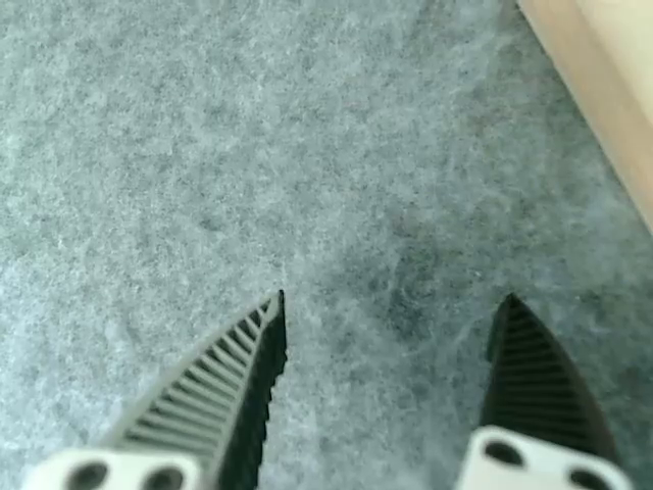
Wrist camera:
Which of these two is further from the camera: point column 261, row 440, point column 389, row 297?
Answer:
point column 389, row 297
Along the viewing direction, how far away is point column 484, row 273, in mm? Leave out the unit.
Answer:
121
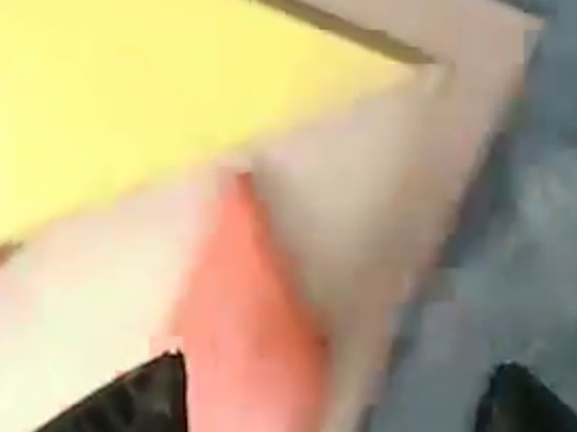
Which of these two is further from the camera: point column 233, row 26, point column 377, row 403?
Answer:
point column 377, row 403
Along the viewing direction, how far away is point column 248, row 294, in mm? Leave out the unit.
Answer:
149
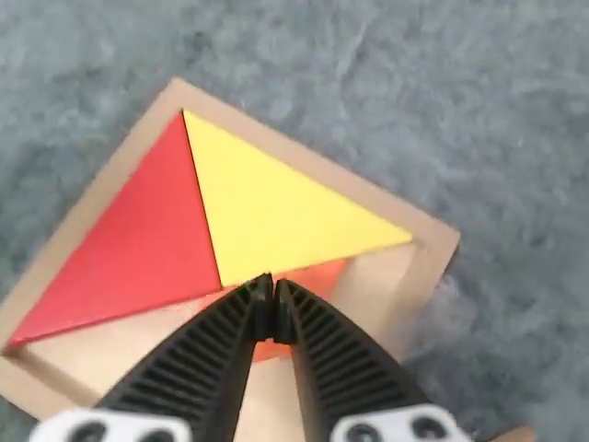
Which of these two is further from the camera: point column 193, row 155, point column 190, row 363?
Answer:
point column 193, row 155
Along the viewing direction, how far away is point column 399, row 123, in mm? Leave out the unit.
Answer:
168
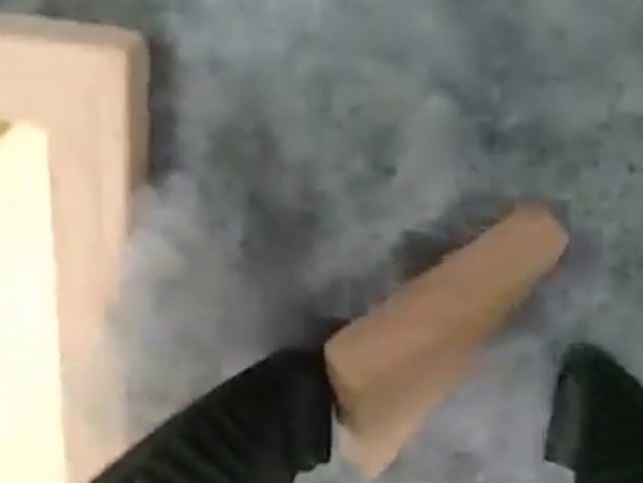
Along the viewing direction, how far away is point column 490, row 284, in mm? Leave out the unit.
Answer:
103
